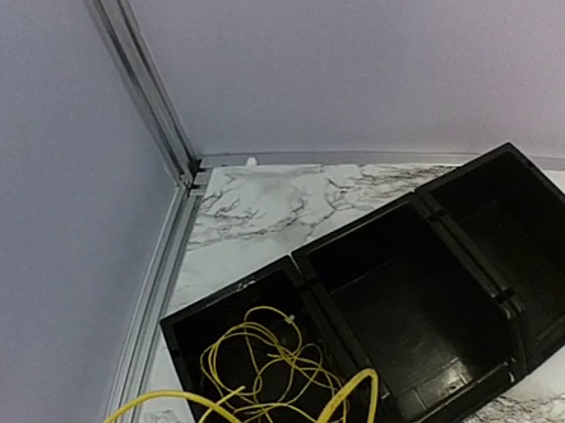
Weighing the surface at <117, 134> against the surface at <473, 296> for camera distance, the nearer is the surface at <473, 296>.
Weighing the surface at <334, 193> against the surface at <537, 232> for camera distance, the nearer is the surface at <537, 232>.
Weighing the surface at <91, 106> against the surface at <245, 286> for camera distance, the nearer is the surface at <245, 286>.
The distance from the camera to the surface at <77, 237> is 39.6 cm.
